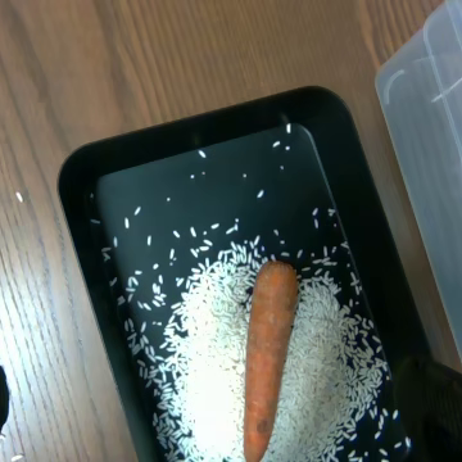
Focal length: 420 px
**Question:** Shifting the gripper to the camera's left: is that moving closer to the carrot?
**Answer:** No.

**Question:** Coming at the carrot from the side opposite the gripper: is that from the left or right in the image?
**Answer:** Right.

